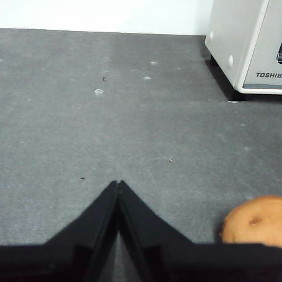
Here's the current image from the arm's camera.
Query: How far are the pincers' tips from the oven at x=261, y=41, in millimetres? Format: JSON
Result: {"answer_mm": 337}
